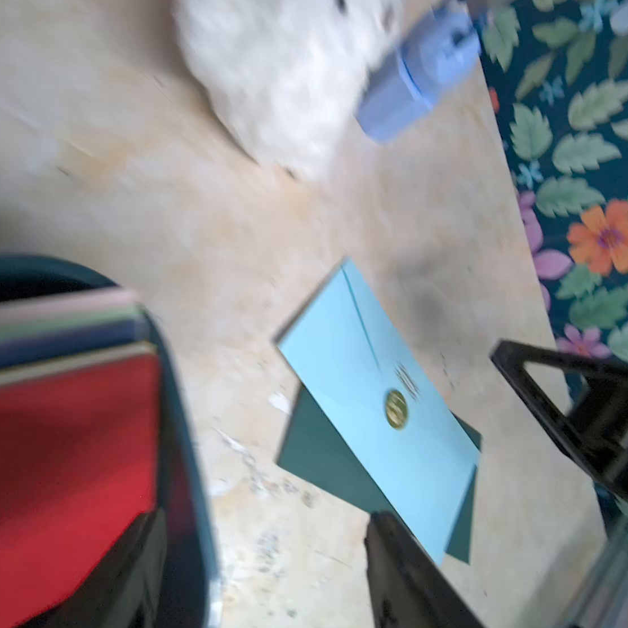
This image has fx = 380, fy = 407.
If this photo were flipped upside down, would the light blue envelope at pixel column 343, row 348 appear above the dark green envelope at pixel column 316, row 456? no
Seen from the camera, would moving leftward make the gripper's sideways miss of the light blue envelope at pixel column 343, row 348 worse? yes
